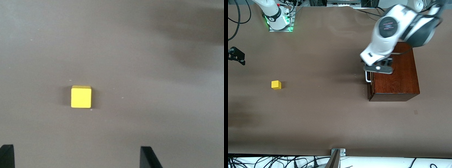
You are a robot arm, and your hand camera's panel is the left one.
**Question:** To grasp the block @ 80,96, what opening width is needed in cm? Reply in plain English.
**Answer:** Something like 5.4 cm.

